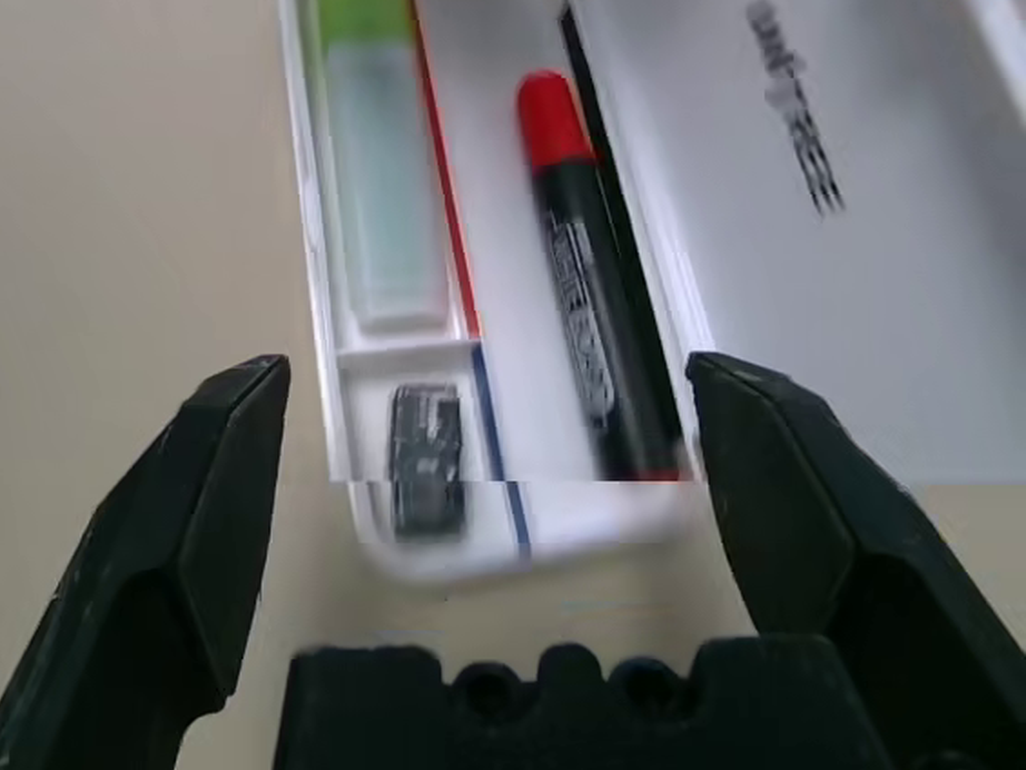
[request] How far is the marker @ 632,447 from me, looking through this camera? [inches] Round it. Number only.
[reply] 7
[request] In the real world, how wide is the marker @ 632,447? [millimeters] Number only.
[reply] 18
